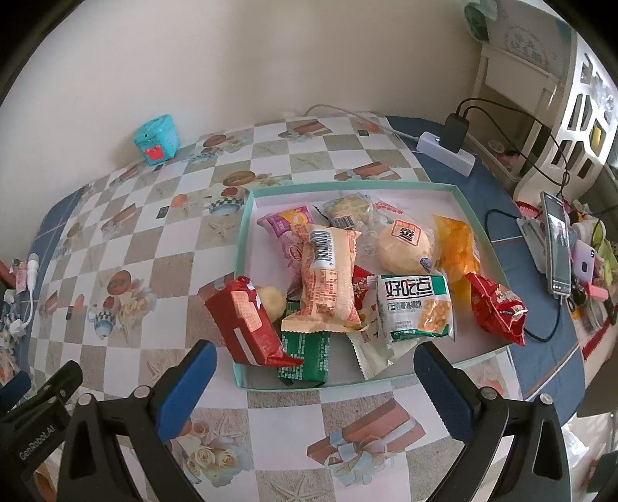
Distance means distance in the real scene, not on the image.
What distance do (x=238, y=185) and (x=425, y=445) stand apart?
15.94 inches

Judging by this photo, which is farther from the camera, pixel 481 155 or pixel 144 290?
pixel 481 155

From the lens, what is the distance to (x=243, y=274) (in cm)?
24.1

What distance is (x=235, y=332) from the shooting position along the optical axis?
0.555ft

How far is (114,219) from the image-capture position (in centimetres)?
32.4

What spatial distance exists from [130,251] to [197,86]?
0.363 m

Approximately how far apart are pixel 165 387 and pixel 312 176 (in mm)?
332

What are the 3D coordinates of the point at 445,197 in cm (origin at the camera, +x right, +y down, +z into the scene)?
(19.8, -11.1, 30.5)

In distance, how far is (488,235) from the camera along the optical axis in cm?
27.8

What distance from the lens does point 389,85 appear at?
0.401m

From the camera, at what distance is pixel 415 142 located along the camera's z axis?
1.314ft

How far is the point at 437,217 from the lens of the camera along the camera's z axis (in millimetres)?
245

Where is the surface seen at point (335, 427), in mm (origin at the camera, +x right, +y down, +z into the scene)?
(20, 136, 176)

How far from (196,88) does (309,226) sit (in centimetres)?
44.5

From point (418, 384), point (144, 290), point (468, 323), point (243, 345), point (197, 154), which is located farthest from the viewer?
point (197, 154)

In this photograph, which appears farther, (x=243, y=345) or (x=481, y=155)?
(x=481, y=155)

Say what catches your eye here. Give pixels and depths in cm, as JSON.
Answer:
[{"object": "orange bag", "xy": [455, 247], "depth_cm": 21.8}, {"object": "round yellow bun", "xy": [405, 245], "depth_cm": 21.5}, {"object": "shallow teal tray", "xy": [465, 360], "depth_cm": 19.1}, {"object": "pink packet", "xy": [288, 228], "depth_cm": 23.7}, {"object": "barcode", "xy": [323, 248], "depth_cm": 18.4}, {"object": "snack packets", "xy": [347, 278], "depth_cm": 17.9}]

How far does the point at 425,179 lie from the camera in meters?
0.336
